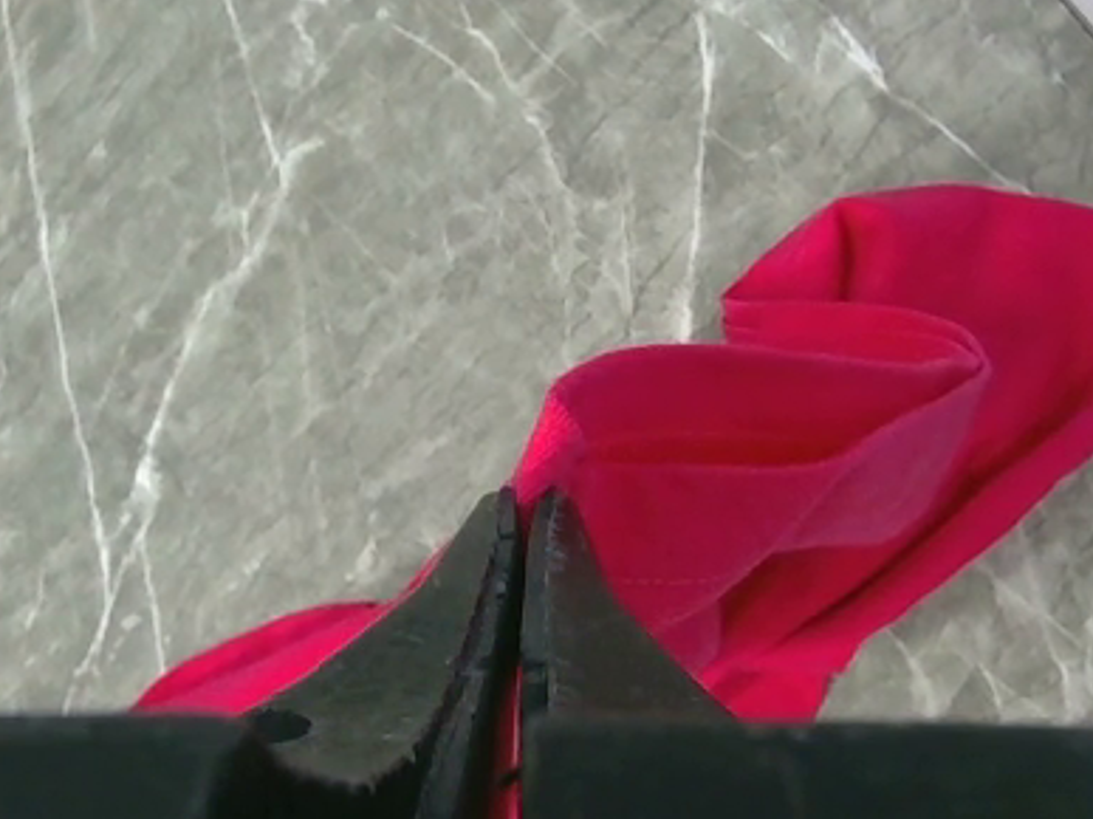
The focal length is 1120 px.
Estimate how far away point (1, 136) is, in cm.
49.1
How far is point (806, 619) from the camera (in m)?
0.32
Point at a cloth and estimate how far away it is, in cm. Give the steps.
Pixel: (1032, 303)
Opposite edges: (780, 242), (1027, 506)
Span in the image = √((1027 − 780)² + (506 − 242)²) = 362 px
Real span ≈ 10.7 cm
Depth = focal length × real span / span in the image = 1120 × 10.7 / 362 = 33.1 cm
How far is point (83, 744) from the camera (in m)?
0.03
